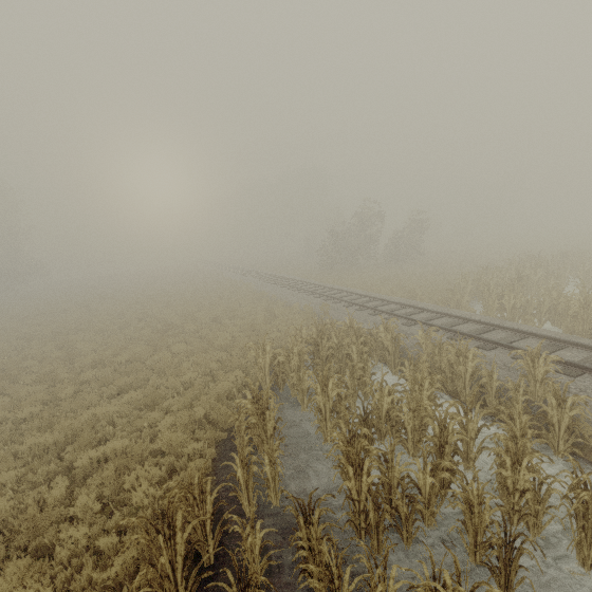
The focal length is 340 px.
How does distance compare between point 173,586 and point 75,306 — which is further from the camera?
point 75,306

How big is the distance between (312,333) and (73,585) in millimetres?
8597

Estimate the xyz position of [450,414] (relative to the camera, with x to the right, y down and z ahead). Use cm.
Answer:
(308, 237, 663)

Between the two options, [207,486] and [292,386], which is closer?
[207,486]

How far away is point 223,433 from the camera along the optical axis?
8.76m

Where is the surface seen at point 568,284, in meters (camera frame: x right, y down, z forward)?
(16.07, -0.63, 19.67)

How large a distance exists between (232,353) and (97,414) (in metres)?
5.15

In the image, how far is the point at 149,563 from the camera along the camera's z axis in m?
4.41

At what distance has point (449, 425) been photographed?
6094mm

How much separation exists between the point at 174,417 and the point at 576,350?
12.0m

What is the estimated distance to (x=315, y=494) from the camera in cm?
668

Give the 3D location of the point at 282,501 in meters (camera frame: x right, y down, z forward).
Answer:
(-0.26, 4.03, 6.58)

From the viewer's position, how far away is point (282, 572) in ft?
17.0

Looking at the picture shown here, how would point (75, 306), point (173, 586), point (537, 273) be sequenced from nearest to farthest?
1. point (173, 586)
2. point (537, 273)
3. point (75, 306)

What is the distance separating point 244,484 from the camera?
6.17 metres

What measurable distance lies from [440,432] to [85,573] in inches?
245

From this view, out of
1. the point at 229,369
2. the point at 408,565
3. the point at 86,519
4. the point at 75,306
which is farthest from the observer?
the point at 75,306

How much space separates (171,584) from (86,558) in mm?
2212

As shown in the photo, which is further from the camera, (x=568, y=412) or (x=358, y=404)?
(x=358, y=404)

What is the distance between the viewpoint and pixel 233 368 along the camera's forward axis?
41.2ft

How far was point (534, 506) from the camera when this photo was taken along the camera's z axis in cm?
508
